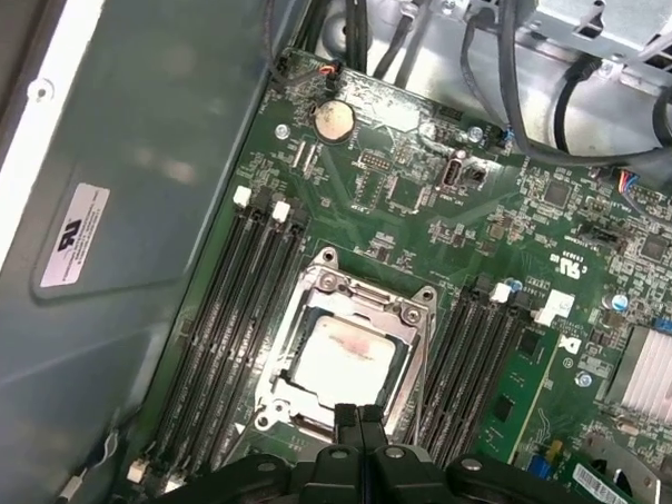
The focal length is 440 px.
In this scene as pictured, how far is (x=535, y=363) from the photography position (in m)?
0.205

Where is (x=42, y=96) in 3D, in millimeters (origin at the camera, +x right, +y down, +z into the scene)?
(-56, -30, 84)

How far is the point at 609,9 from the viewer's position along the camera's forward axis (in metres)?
0.150

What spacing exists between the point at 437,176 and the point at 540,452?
0.508ft

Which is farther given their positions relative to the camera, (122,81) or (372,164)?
(372,164)

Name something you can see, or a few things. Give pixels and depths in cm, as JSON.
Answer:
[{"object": "cover", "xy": [363, 295], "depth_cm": 22.6}, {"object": "chip", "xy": [341, 362], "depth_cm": 22.3}]

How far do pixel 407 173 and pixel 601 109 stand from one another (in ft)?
0.385

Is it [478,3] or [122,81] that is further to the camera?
[478,3]

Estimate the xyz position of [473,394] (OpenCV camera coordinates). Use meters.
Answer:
(0.071, 0.073, 0.227)

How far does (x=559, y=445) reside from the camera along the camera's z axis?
22.1 centimetres

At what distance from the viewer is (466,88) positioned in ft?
0.802

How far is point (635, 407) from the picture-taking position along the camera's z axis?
8.71 inches

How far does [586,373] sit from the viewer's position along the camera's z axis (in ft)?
0.756

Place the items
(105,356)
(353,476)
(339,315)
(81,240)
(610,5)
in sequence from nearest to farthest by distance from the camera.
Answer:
(353,476)
(81,240)
(610,5)
(105,356)
(339,315)

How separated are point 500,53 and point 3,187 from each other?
0.171 m

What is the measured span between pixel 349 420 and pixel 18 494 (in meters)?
0.120

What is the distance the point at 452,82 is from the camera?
24.5cm

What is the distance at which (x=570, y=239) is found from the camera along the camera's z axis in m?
0.231
